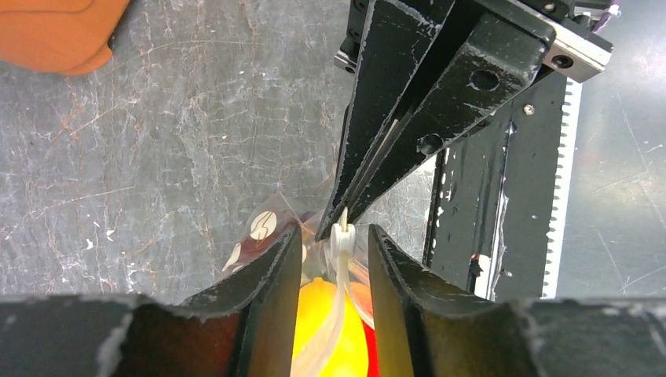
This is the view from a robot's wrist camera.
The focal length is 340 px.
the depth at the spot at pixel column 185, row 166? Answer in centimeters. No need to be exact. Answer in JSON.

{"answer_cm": 36}

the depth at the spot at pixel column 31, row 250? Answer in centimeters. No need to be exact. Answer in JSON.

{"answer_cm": 36}

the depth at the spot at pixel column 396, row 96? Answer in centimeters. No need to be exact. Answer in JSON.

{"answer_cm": 12}

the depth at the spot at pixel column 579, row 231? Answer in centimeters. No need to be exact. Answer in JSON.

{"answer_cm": 34}

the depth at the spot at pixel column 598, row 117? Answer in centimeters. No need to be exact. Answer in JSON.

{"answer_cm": 34}

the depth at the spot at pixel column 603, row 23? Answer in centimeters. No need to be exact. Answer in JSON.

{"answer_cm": 34}

